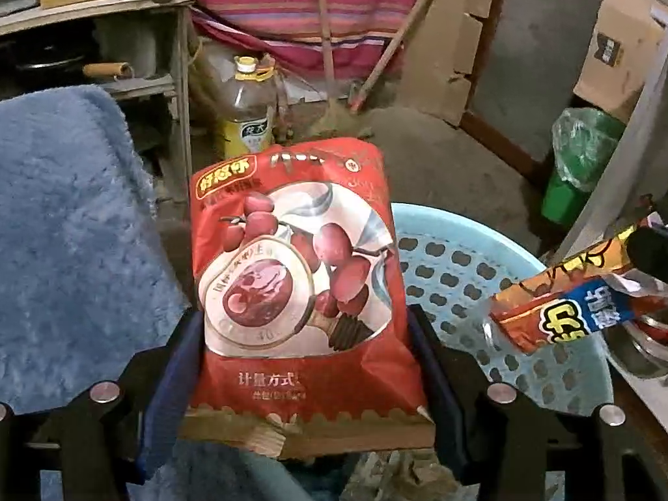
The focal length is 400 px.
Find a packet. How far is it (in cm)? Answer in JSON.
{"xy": [310, 366], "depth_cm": 9.8}
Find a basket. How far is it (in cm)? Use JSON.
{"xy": [455, 260], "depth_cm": 30.8}
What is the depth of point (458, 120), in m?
1.58
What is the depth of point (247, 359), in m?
0.10
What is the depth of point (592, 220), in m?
0.70
